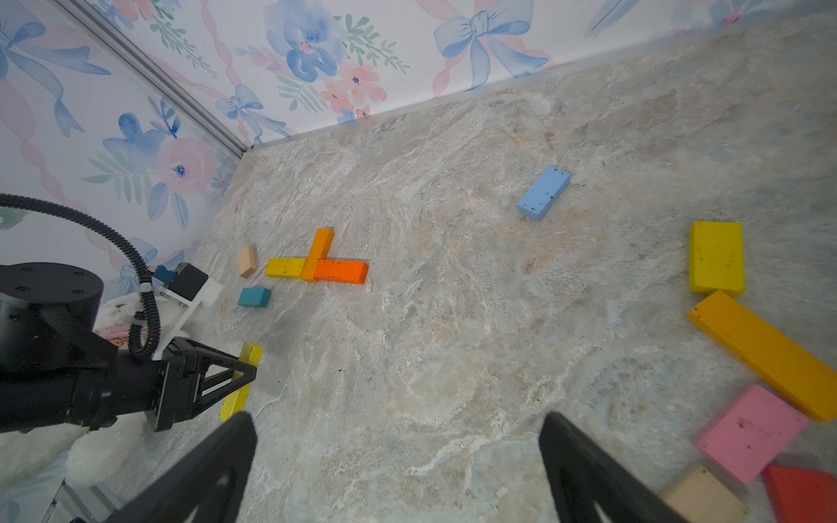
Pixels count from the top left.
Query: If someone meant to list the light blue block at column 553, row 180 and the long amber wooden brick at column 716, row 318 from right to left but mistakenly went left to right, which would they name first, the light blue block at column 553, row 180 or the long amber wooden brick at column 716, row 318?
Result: the light blue block
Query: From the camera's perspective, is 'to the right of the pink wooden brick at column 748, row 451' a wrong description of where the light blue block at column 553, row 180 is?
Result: yes
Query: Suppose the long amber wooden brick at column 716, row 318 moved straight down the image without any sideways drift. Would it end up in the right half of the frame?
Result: yes
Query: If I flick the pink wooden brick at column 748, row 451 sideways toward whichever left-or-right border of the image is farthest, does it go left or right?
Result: left
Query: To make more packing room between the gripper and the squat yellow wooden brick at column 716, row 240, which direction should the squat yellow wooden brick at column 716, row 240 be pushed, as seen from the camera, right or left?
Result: right
